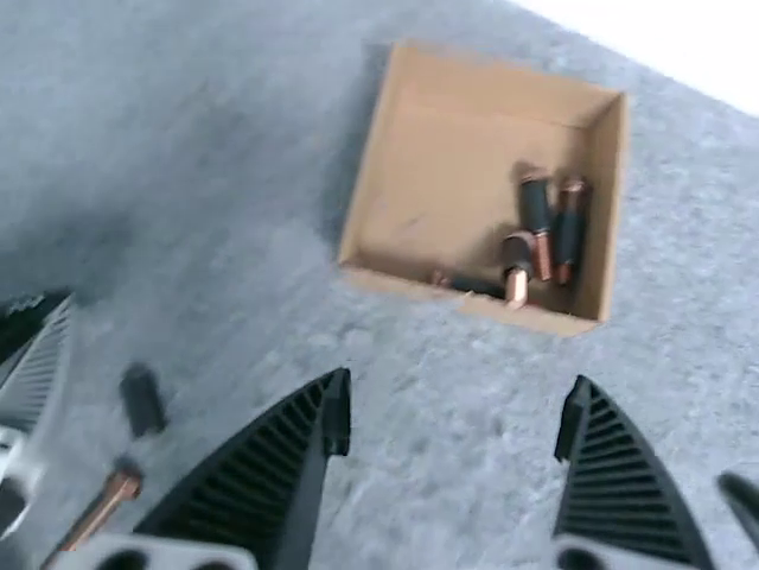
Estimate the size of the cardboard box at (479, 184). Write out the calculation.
True size ≈ 15.1 cm
Endpoints: (363, 156), (616, 219)
Size in pixels = √((616 − 363)² + (219 − 156)²) = 261 px
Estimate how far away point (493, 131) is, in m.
0.373
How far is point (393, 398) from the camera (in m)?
0.324
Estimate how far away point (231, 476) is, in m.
0.089
